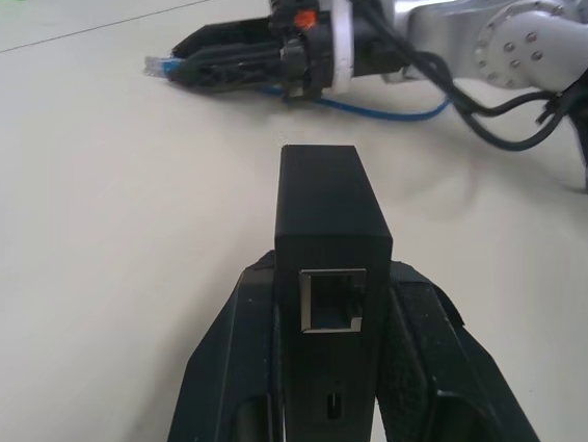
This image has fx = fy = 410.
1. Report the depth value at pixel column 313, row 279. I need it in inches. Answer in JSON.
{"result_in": 2.8}
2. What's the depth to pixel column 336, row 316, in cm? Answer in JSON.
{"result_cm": 7.3}
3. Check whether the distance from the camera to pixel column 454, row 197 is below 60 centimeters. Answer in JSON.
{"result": true}
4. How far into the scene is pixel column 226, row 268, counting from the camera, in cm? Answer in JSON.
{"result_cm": 17.6}
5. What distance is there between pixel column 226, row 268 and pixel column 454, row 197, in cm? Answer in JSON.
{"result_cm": 16.3}
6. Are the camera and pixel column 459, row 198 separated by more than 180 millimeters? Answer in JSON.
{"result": true}
